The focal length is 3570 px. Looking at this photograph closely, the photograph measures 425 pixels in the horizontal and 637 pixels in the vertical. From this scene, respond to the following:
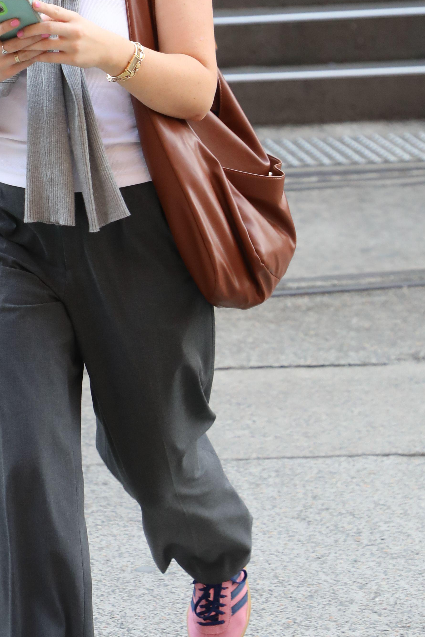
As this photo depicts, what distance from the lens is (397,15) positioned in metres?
15.3

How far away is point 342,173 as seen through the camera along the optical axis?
13.4m

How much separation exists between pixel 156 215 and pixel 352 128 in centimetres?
912

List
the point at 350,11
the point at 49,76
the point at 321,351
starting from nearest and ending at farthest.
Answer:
1. the point at 49,76
2. the point at 321,351
3. the point at 350,11

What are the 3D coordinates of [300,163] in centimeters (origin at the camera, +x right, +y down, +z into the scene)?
(34, -59, 1363)

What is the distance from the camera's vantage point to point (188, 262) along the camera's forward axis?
5659 millimetres

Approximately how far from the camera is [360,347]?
1014 cm

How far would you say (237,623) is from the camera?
21.8 ft

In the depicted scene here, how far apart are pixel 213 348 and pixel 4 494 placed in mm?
711

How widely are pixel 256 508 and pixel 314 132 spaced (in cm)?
667

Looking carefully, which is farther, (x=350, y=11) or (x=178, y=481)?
(x=350, y=11)

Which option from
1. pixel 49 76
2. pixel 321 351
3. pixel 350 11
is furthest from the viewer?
pixel 350 11

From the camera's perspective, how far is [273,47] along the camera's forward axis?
49.8 feet

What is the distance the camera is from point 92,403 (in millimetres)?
8509

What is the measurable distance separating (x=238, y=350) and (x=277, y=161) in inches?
159

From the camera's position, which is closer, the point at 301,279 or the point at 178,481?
the point at 178,481

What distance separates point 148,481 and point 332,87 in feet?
29.5

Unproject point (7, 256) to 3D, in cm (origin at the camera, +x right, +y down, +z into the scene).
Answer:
(-33, -10, 565)

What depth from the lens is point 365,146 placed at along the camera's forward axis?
14159 millimetres

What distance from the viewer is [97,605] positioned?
7.18 meters

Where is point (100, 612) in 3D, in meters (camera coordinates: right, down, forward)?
(-0.22, 0.59, 7.14)

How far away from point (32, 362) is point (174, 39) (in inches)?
21.9
